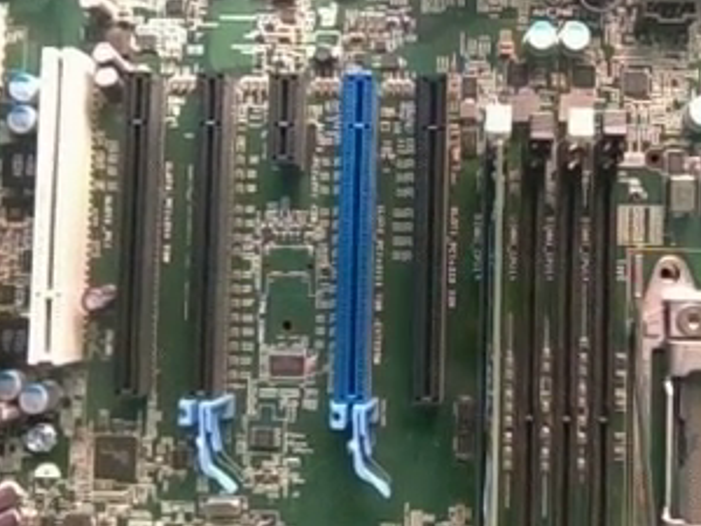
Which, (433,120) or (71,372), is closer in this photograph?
(433,120)

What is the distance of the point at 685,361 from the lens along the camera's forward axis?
0.24 m

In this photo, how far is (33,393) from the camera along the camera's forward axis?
26.6 centimetres

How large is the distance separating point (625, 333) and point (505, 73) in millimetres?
81

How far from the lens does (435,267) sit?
255 millimetres

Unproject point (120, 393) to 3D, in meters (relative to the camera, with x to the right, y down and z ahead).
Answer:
(-0.062, 0.035, 0.261)

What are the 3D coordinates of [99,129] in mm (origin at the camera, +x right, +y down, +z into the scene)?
(-71, -39, 273)

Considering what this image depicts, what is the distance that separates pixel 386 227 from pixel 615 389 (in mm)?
79

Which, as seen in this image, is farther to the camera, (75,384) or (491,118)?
(75,384)

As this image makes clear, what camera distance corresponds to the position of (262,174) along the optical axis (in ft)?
0.88

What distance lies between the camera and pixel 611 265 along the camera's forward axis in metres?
0.25

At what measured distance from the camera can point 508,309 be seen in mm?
257

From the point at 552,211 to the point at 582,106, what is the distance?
0.101 feet

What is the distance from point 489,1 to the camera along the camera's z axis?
0.26m

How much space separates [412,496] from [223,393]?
60 millimetres

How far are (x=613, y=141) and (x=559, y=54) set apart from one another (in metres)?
0.03

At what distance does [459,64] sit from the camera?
261mm

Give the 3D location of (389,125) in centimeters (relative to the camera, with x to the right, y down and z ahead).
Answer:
(1.1, -4.0, 26.3)

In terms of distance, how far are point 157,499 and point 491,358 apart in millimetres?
103

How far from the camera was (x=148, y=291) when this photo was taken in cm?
26.5
